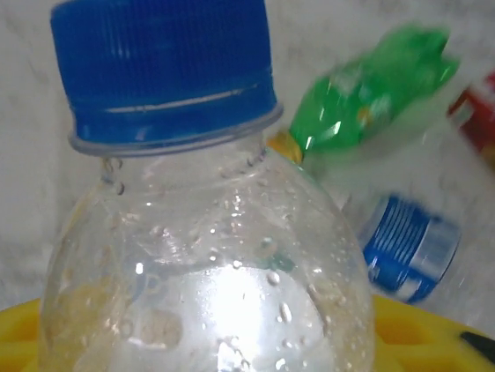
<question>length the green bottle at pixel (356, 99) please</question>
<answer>Approx. 13.6 centimeters.</answer>
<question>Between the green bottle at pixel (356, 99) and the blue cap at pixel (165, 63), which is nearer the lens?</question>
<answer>The blue cap.</answer>
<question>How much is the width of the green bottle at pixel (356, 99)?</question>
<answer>Approx. 5.4 centimeters.</answer>
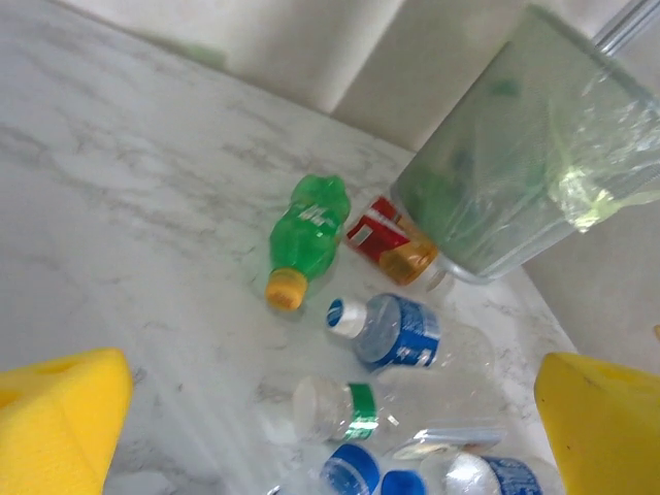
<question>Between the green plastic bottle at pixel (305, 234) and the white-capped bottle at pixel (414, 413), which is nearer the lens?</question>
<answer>The white-capped bottle.</answer>
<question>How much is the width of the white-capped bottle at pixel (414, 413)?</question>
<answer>Approx. 6.4 centimeters.</answer>
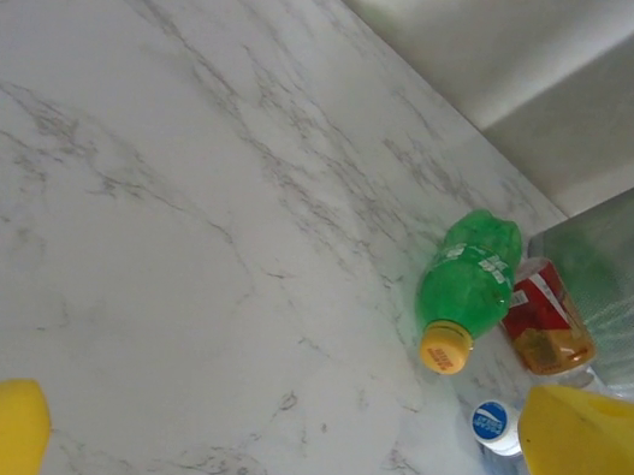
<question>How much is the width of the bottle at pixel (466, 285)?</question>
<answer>Approx. 6.1 centimeters.</answer>
